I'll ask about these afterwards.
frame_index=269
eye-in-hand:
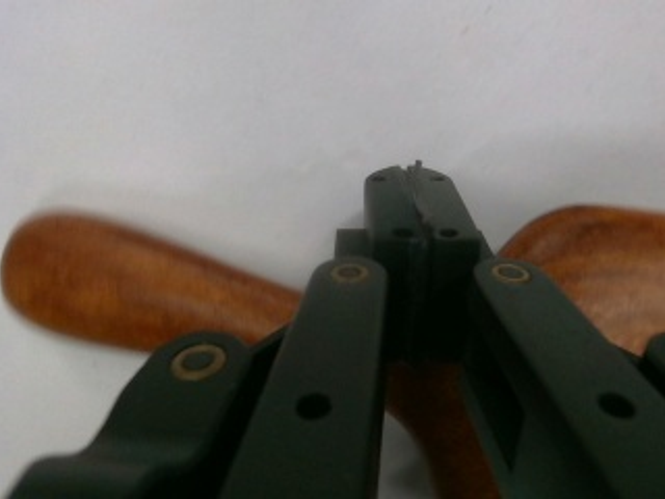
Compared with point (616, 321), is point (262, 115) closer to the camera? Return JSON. {"result": false}
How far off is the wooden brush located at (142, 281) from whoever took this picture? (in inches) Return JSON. {"result_in": 4.1}
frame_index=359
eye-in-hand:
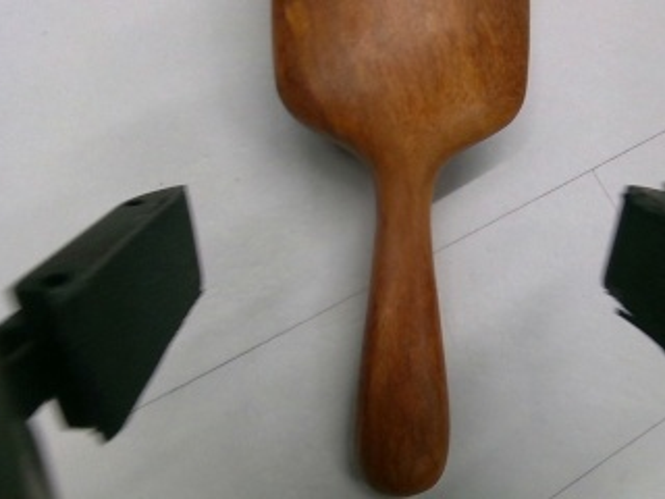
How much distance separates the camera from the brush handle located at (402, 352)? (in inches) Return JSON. {"result_in": 5.3}
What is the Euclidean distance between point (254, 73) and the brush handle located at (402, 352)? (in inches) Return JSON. {"result_in": 4.5}
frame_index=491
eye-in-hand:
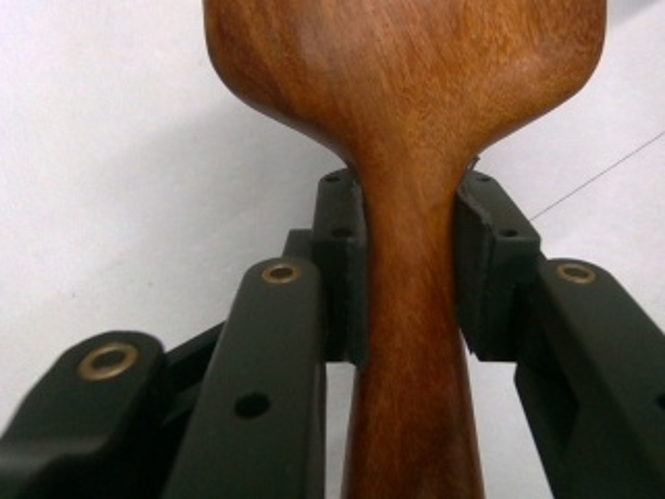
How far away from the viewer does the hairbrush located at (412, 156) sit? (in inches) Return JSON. {"result_in": 3.3}
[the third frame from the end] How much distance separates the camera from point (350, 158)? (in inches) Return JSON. {"result_in": 4.5}
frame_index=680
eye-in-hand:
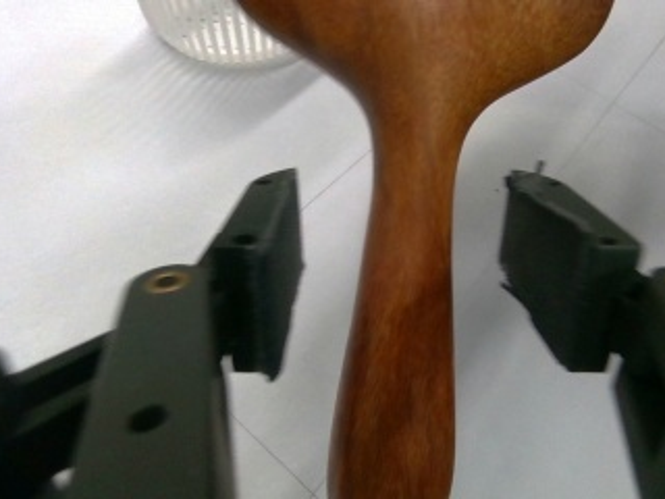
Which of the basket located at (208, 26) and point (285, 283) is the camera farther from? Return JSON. {"result": "basket located at (208, 26)"}
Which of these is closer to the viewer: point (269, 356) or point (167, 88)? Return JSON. {"result": "point (269, 356)"}
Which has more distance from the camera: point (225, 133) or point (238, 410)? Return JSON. {"result": "point (225, 133)"}
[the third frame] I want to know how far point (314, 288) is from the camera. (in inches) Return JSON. {"result_in": 3.0}
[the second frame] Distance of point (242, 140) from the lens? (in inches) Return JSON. {"result_in": 6.6}
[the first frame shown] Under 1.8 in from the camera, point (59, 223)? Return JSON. {"result": false}
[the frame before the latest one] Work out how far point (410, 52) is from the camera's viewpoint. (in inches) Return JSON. {"result_in": 3.1}
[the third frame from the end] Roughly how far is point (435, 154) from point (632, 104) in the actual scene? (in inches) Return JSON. {"result_in": 4.0}
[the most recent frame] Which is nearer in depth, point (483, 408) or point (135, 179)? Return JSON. {"result": "point (483, 408)"}
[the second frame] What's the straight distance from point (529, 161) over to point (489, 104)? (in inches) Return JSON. {"result_in": 1.7}
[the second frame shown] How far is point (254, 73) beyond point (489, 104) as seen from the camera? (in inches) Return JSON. {"result_in": 1.4}
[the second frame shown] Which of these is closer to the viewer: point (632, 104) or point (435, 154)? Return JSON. {"result": "point (435, 154)"}
